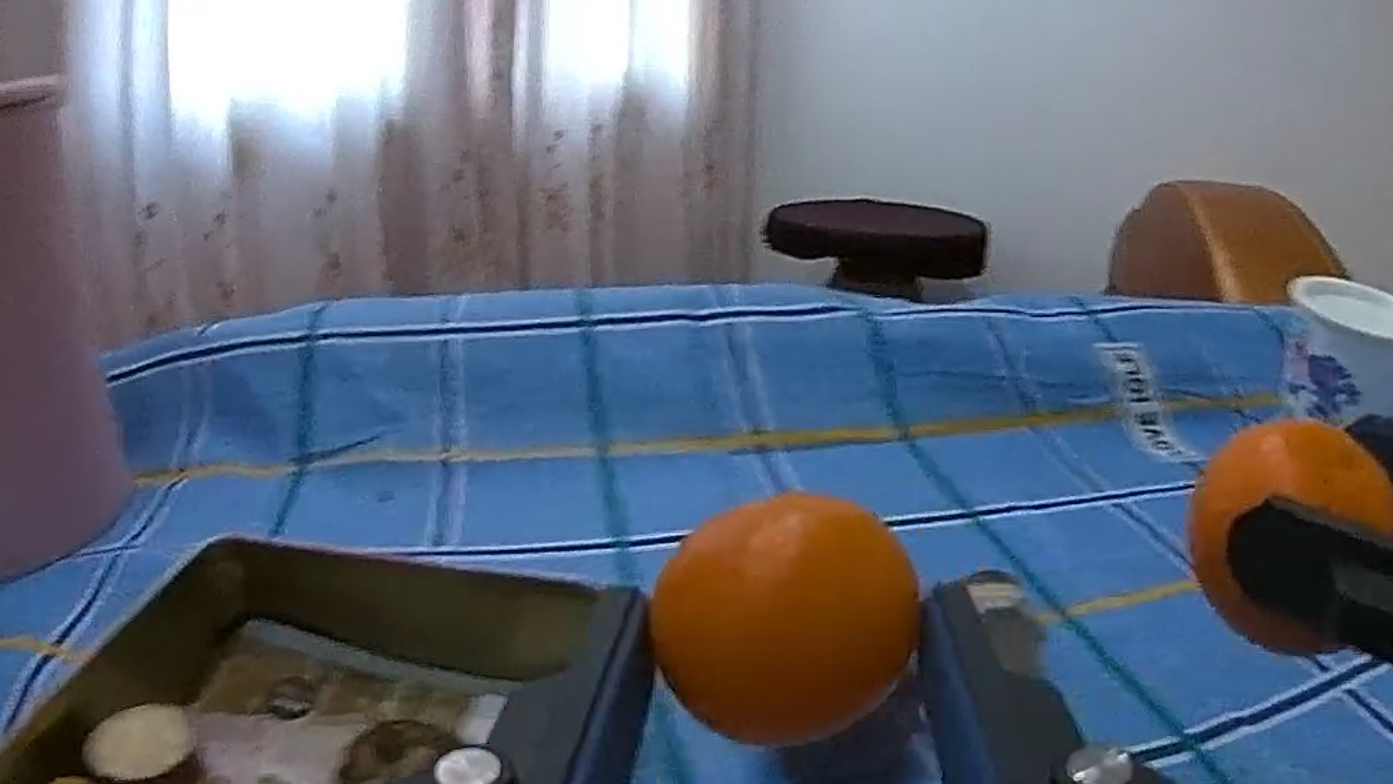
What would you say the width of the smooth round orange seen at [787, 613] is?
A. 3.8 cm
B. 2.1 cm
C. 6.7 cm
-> A.
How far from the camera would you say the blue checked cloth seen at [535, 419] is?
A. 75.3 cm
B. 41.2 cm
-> B.
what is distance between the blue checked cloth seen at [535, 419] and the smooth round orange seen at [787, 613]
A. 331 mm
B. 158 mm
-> A.
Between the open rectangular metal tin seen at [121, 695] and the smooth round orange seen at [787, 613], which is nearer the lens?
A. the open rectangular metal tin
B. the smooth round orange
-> B.
